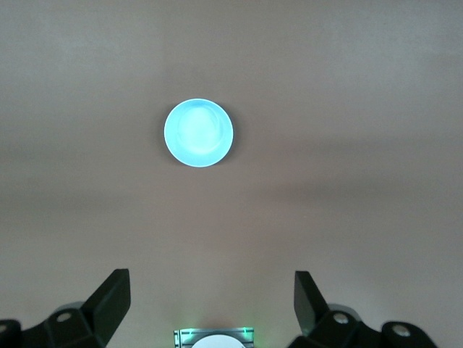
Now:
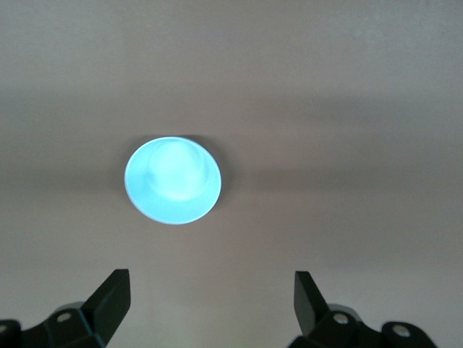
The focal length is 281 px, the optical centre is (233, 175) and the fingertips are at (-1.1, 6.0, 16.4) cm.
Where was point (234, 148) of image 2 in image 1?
[241, 111]
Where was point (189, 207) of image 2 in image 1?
[208, 157]
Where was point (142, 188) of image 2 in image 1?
[173, 142]
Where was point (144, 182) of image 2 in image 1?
[175, 137]
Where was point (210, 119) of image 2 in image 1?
[223, 90]
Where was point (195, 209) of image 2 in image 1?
[213, 157]
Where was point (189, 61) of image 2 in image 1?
[208, 48]
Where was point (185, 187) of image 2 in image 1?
[204, 143]
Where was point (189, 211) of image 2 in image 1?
[208, 159]
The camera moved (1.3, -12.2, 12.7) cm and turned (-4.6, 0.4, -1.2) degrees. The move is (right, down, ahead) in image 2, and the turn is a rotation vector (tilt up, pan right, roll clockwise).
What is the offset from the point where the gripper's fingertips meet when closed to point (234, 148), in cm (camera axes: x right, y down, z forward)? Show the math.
In image 1: (241, 111)
Lens distortion: small
With the camera's turn undone = (241, 111) rotated by (4.6, -0.4, 1.2) degrees = (241, 87)
Disparity in y = 87 - 148 = -61 px
Pixels from centre = 87 - 175 = -88 px
Depth = (focal length * move down - pixels from centre * move ahead) / disparity = (281 * (-12.2) - (-88) * 12.7) / (-61) = (-3428.2 - (-1117.6)) / (-61) = -2310.6 / (-61) = 37.9 cm
Right of the camera = (x - centre x) * depth / focal length = (234 - 233) * 37.9 / 281 = 0.1 cm
Down from the camera = (y - centre y) * depth / focal length = (148 - 175) * 37.9 / 281 = -3.6 cm
Offset = (right, down, depth) - fingertips = (0.1, -3.6, 37.9) - (-1.1, 6.0, 16.4) = (1.2, -9.6, 21.5) cm
If I closed now, would that point be between the fingertips? no
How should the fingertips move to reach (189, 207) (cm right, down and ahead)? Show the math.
In image 1: (208, 157)
Lens distortion: small
With the camera's turn undone = (208, 157) rotated by (4.6, -0.4, 1.2) degrees = (206, 134)
Disparity in y = 134 - 207 = -73 px
Pixels from centre = 134 - 175 = -41 px
Depth = (focal length * move down - pixels from centre * move ahead) / disparity = (281 * (-12.2) - (-41) * 12.7) / (-73) = (-3428.2 - (-520.7)) / (-73) = -2907.5 / (-73) = 39.8 cm
Right of the camera = (x - centre x) * depth / focal length = (189 - 233) * 39.8 / 281 = -6.2 cm
Down from the camera = (y - centre y) * depth / focal length = (207 - 175) * 39.8 / 281 = 4.5 cm
Offset = (right, down, depth) - fingertips = (-6.2, 4.5, 39.8) - (-1.1, 6.0, 16.4) = (-5.1, -1.5, 23.4) cm
If I closed now, would that point be between the fingertips? no
